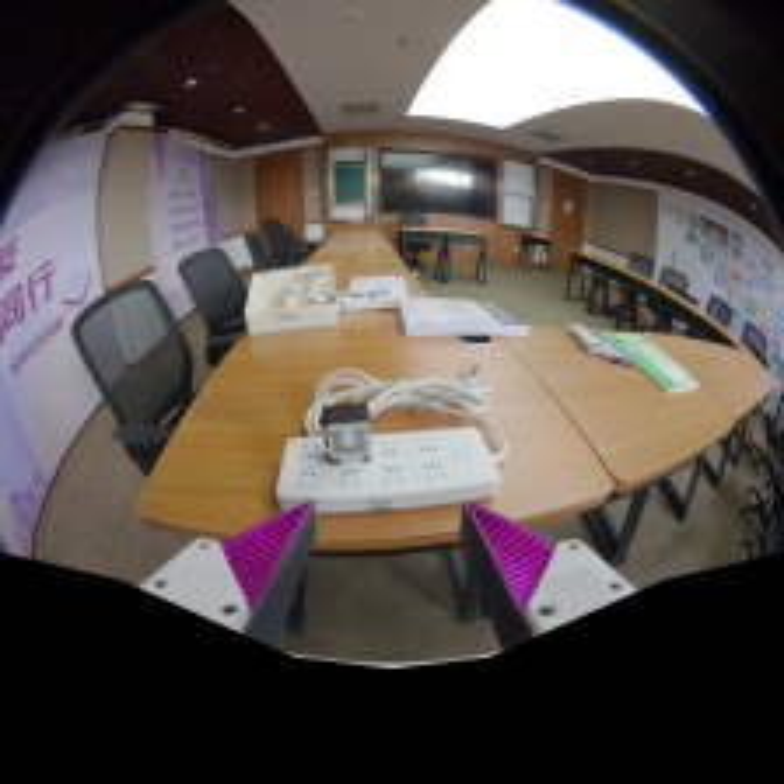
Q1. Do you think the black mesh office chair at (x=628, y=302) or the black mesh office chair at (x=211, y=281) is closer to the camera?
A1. the black mesh office chair at (x=211, y=281)

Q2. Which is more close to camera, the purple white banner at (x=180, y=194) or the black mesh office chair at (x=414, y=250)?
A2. the purple white banner

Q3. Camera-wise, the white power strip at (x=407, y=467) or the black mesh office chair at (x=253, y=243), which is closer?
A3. the white power strip

